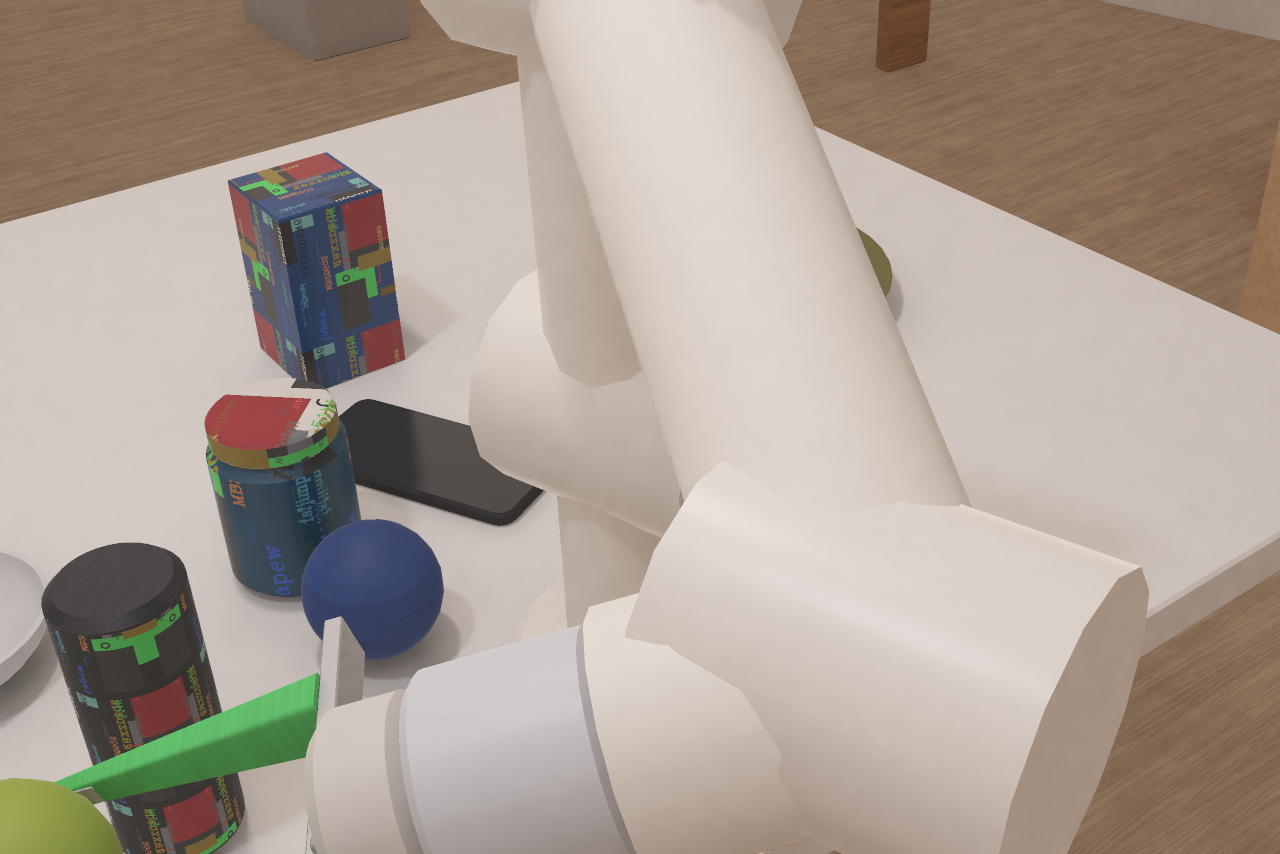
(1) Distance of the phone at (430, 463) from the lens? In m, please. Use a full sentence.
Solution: In camera coordinates, the phone at (430, 463) has a depth of 0.846 meters.
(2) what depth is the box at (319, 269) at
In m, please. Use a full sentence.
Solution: The camera sees the box at (319, 269) at a depth of 0.891 meters.
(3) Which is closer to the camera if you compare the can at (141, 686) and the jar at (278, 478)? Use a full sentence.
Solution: Of the can at (141, 686) and the jar at (278, 478), the lower depth value goes to the can.
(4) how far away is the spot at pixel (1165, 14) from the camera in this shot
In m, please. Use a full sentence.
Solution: The camera is separated from the spot at pixel (1165, 14) by 3.870 meters.
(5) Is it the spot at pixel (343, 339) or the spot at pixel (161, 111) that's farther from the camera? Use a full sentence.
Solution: Between the spot at pixel (343, 339) and the spot at pixel (161, 111), the greater distance from the camera belongs to the spot at pixel (161, 111).
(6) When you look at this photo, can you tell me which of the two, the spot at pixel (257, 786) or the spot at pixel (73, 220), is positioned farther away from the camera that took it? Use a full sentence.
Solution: Of the spot at pixel (257, 786) and the spot at pixel (73, 220), the more remote from the camera is the spot at pixel (73, 220).
